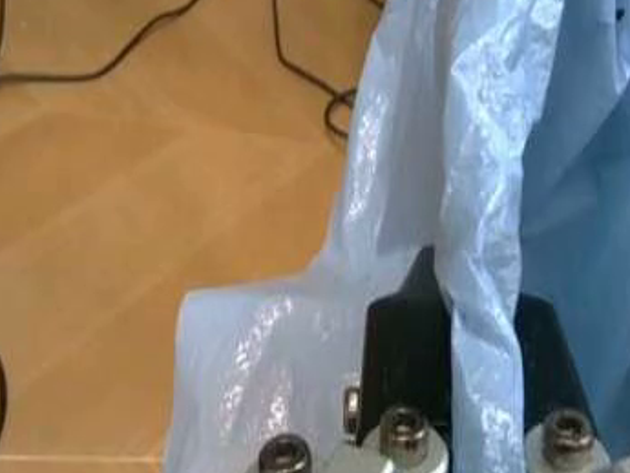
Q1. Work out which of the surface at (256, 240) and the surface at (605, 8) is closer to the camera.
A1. The surface at (605, 8) is the nearer one.

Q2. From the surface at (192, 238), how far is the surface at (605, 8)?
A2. The distance is about 72.4 centimeters.

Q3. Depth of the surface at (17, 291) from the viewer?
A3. About 74.6 centimeters from the camera.

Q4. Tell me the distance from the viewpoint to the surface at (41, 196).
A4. The camera is 82.1 centimeters from the surface at (41, 196).

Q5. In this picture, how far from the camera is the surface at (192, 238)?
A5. Around 81.2 centimeters.

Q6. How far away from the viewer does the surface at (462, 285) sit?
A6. Approximately 9.7 centimeters.

